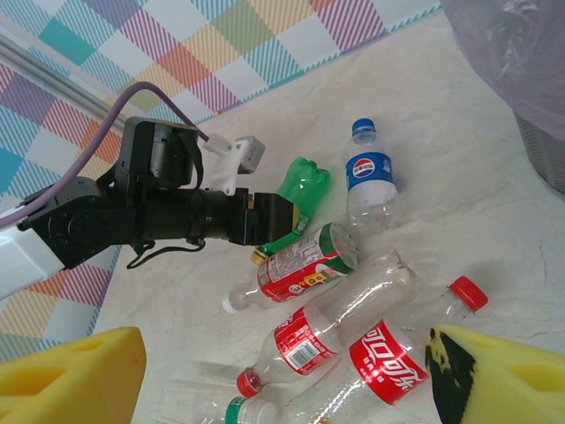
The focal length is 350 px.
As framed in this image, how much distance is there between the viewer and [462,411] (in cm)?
7.6

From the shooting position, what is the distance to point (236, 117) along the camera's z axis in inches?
29.78

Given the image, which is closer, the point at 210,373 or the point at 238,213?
the point at 238,213

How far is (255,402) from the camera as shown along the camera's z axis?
0.39 m

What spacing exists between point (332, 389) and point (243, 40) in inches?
23.77

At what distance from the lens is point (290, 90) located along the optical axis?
67.1 cm

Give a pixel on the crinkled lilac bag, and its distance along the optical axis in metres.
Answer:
[512,53], 0.148 metres

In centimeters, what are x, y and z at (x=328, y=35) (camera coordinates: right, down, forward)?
(9.1, -31.8, 61.9)

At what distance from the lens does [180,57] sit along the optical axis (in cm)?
71.4

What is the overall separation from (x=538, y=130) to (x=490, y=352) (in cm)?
25.7

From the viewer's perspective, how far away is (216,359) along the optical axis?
0.50 meters

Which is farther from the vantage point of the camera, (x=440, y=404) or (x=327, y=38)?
(x=327, y=38)

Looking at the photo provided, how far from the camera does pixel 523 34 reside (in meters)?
0.14

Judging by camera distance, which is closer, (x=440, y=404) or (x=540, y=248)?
(x=440, y=404)

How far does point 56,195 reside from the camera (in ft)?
0.93

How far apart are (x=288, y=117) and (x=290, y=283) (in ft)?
1.13

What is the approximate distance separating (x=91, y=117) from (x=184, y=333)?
2.074 ft

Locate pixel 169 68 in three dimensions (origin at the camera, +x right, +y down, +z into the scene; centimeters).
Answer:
(-23.5, -31.3, 74.6)
